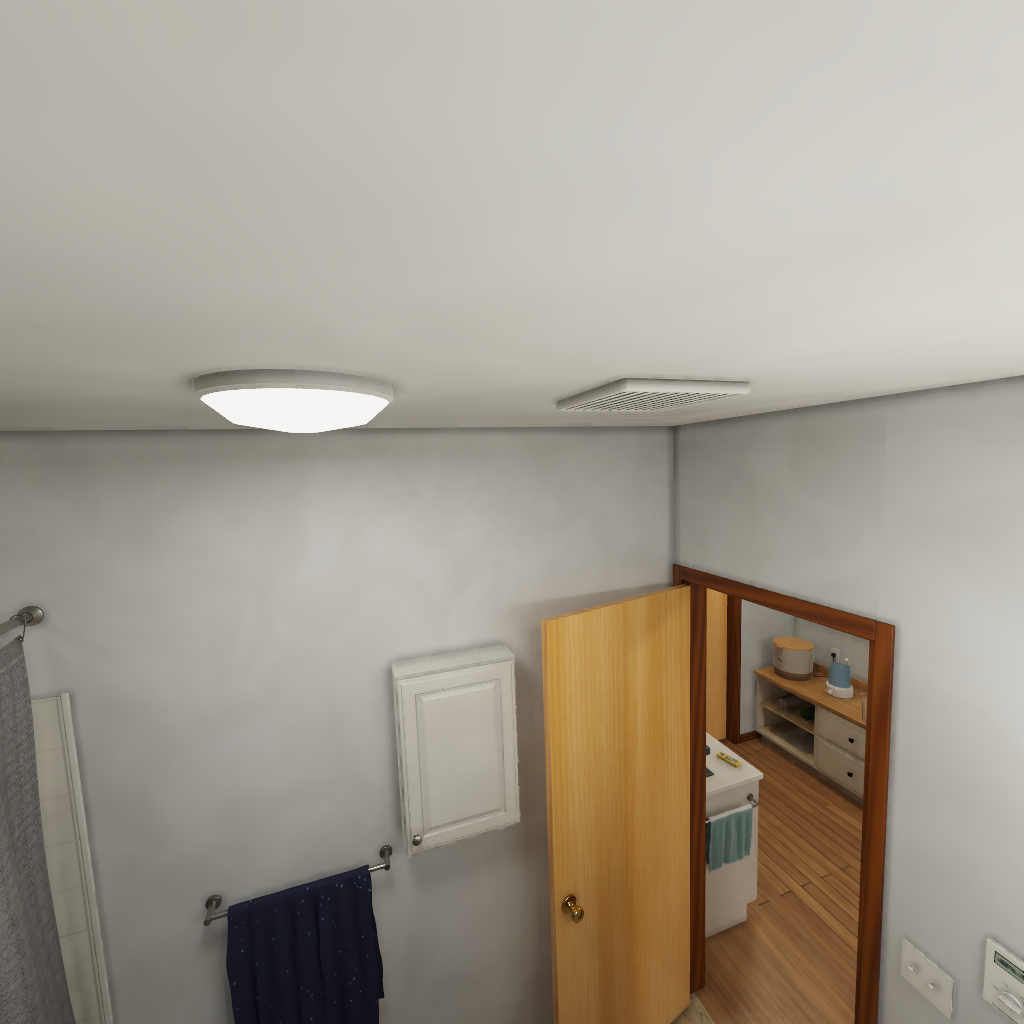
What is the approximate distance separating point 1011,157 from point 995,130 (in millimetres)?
37

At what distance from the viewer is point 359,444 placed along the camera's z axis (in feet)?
5.315

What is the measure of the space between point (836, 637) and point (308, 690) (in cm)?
421.9

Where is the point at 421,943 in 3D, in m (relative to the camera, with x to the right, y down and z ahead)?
(-0.361, 1.721, 1.846)

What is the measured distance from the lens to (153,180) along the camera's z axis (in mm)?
239

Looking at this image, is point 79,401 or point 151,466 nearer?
point 79,401

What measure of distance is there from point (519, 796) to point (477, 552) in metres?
0.960

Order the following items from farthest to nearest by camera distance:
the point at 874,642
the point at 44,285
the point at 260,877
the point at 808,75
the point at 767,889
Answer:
1. the point at 767,889
2. the point at 260,877
3. the point at 874,642
4. the point at 44,285
5. the point at 808,75

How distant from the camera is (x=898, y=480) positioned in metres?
1.215

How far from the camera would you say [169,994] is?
1.562m

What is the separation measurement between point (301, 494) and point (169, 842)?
122.2 centimetres

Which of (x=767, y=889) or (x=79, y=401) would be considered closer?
(x=79, y=401)

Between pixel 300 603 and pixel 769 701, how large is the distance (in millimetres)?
4271

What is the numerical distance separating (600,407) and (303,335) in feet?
2.419

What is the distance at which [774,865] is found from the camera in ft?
9.670

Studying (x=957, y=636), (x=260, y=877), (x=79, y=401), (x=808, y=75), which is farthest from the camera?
(x=260, y=877)

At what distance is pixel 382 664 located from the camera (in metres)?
1.707

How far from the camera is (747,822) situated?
2445 millimetres

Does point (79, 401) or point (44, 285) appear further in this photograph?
point (79, 401)

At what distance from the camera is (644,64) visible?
0.590ft

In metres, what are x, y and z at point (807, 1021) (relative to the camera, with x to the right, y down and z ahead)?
(1.358, 2.342, 2.128)

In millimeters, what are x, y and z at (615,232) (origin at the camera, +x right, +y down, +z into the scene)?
(69, -187, 310)

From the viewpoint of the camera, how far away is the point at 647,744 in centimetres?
192.2
